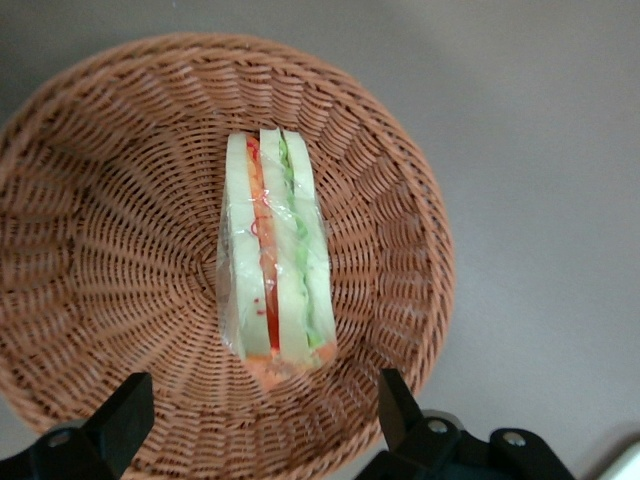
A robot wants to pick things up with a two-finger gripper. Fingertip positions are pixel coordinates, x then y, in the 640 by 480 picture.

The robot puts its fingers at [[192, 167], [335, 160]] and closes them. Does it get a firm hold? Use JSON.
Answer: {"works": false, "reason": "slips"}

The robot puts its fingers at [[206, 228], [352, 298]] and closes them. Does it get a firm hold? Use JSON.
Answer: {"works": true}

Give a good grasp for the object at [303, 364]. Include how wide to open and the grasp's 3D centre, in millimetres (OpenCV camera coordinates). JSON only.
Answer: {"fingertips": [[213, 250], [346, 250]], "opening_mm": 73, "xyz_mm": [-23, 3, 215]}

